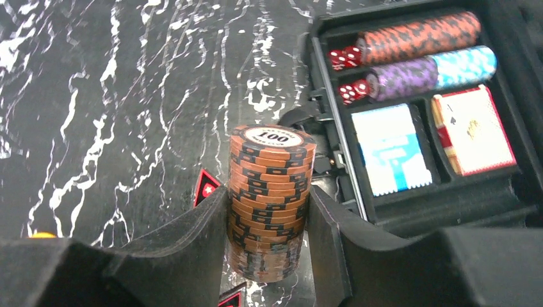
camera to the blue deck @ (390, 150) distance pls
(Unit: centimetres) Answer in JSON.
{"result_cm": 29.6}
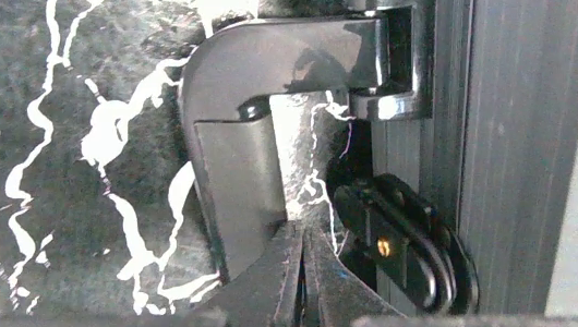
camera to the curved black bracket @ (275, 76) distance pls
(Unit: centimetres) Answer in JSON.
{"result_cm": 12.2}
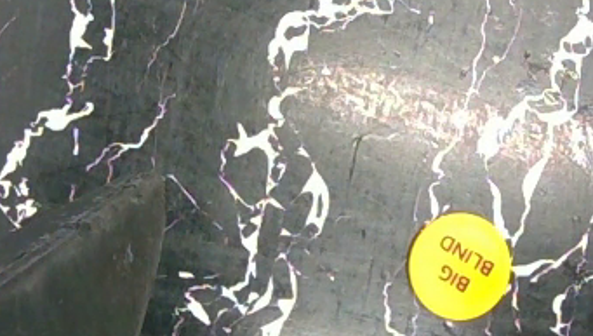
camera to the surface at (265, 249) distance pls
(Unit: centimetres) Answer in JSON.
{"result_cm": 34.2}
